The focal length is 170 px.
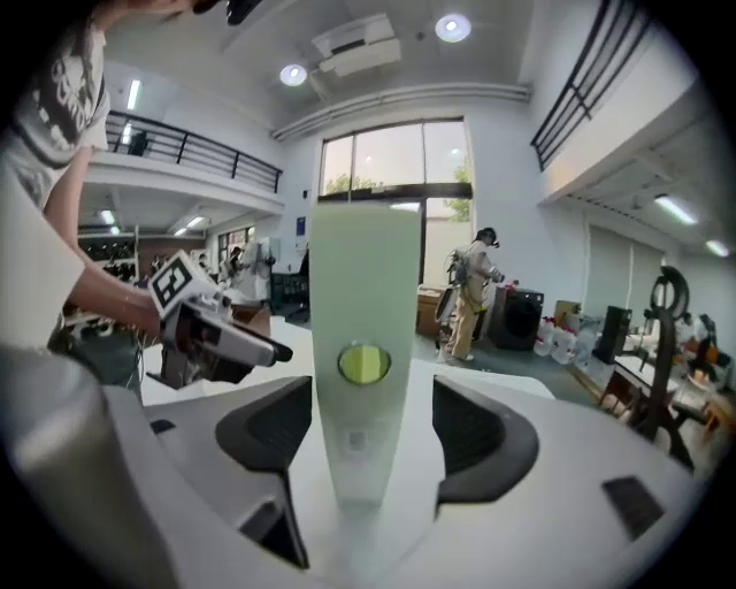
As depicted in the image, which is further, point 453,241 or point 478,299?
point 453,241

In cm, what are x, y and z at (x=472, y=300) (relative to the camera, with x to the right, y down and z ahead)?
(113.3, 11.8, 170.3)

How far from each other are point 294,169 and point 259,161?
93.4 centimetres

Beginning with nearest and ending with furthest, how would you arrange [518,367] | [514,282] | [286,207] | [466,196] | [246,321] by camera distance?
[246,321] < [518,367] < [514,282] < [466,196] < [286,207]

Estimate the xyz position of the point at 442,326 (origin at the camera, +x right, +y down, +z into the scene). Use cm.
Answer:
(112.2, 54.5, 244.9)

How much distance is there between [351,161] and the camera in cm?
350.3

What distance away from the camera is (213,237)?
18.011 ft

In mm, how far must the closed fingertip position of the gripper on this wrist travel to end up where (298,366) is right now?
404

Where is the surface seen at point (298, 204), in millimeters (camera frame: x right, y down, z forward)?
(-1703, -2115, 3832)

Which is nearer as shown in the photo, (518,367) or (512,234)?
(518,367)

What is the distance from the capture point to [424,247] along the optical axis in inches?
126.12

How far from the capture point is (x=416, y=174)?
3.05 m

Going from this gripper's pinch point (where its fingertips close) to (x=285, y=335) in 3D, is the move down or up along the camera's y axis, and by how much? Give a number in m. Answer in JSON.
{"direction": "down", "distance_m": 0.123}

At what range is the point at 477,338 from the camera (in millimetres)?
2264

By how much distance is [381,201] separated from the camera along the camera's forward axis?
131.95 inches

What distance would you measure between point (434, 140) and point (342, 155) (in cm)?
216.8

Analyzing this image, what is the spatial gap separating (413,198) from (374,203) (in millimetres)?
820

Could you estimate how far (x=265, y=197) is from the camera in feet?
11.41

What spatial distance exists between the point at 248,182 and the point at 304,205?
150.2 centimetres

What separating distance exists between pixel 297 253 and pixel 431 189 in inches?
130.00

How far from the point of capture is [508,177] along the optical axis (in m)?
2.19

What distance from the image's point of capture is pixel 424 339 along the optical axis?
235.0 cm

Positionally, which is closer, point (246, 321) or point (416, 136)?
point (246, 321)

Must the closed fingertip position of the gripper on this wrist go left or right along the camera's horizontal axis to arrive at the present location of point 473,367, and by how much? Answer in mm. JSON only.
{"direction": "right", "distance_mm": 1171}

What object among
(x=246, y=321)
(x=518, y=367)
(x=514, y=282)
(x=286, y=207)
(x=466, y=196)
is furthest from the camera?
(x=286, y=207)

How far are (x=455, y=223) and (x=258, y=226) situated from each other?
16.972ft

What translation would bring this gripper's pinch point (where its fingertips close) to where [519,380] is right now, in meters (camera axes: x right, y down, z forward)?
(0.407, 0.185, 0.230)
